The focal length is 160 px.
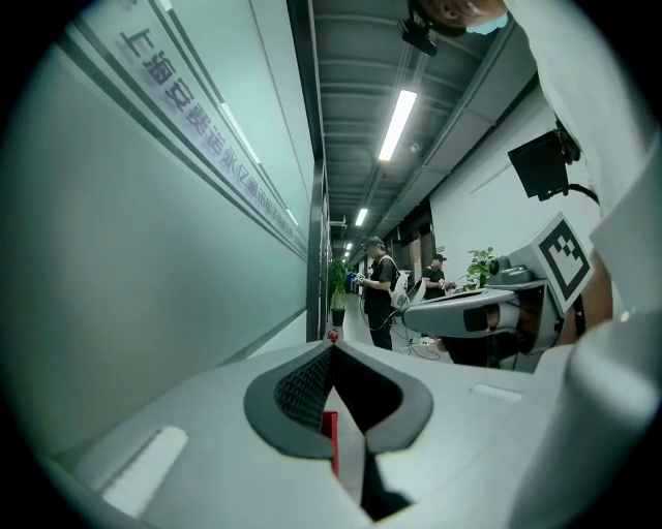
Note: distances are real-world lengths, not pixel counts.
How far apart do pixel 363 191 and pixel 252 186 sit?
13.136ft

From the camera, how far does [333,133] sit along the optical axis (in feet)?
6.905

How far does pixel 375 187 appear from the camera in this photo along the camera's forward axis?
355.6 centimetres

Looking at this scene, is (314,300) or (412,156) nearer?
(314,300)

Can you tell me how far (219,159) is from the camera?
281 mm

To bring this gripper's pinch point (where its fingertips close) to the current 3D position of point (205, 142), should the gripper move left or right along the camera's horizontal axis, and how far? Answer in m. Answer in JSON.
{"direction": "left", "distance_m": 0.272}

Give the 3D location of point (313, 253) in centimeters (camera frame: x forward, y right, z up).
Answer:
(158.0, -17.5, 9.7)

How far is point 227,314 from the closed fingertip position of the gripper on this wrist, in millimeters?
374

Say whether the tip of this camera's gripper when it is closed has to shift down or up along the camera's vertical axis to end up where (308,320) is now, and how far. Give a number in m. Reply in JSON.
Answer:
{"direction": "down", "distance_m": 0.522}

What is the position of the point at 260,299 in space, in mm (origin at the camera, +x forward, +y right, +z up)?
(539, -261, -133)

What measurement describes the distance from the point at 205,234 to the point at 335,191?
13.676 feet

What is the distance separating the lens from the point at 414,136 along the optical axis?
77.57 inches

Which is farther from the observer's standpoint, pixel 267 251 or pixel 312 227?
pixel 312 227

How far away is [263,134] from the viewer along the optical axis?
0.461 meters

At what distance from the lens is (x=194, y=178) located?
0.224 metres

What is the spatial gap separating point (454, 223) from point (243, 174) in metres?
4.036

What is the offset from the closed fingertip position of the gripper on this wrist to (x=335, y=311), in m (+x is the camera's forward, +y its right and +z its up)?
(3.998, 0.116, -1.261)

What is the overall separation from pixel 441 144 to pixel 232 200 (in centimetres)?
309.4

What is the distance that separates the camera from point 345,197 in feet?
14.135

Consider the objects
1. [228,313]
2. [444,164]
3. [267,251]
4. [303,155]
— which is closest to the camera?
[228,313]

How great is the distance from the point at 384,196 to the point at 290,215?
3990 mm

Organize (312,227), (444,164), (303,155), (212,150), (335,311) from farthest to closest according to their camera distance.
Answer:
(335,311), (444,164), (312,227), (303,155), (212,150)

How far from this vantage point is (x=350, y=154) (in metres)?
2.575

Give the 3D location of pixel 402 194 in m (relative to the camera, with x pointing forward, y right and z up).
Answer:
(3.607, 1.841, 1.760)

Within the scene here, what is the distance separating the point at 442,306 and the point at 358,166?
3.526m

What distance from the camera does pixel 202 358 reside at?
242mm
